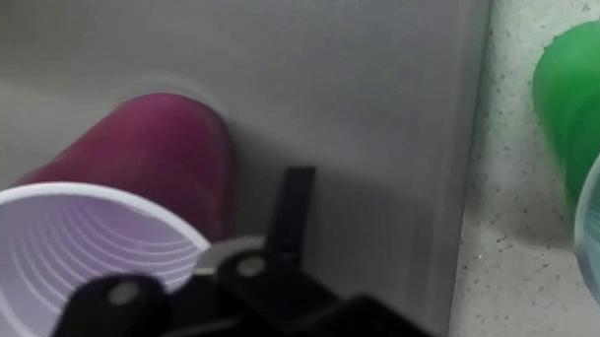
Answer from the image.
Query: Guess how far pixel (94, 63) is from the lens. Answer in a sentence.
Result: Pixel (94, 63) appears at a camera distance of 12.1 inches.
Query: Measured from the camera, is pixel (60, 107) farther than the purple cup seen at (46, 266)? Answer yes or no.
Result: yes
Query: How far is pixel (396, 3) from the purple cup seen at (46, 266)? Answer in a sentence.
Result: The real-world distance between pixel (396, 3) and the purple cup seen at (46, 266) is approximately 6.5 inches.
Query: How much is the distance from pixel (279, 294) to pixel (522, 282)? Answer in a sentence.
Result: Pixel (279, 294) and pixel (522, 282) sit about 10.7 inches from each other.
Query: Distance, pixel (94, 63) to pixel (60, 107)? Answer in a sentence.
Result: The 3D distance between pixel (94, 63) and pixel (60, 107) comes to 1.0 inches.
Query: Does pixel (396, 3) or pixel (279, 294) sit farther from the camera? Answer in a sentence.
Result: Seen from the camera, of pixel (396, 3) and pixel (279, 294) the further one is pixel (396, 3).
Query: Please give distance of pixel (35, 61) from pixel (62, 104). Answer in a sentence.
Result: Between pixel (35, 61) and pixel (62, 104), the distance is 0.8 inches.
Query: what is distance of pixel (35, 61) to the camera
Answer in a sentence.
Result: The picture puts pixel (35, 61) at a depth of 12.1 inches.
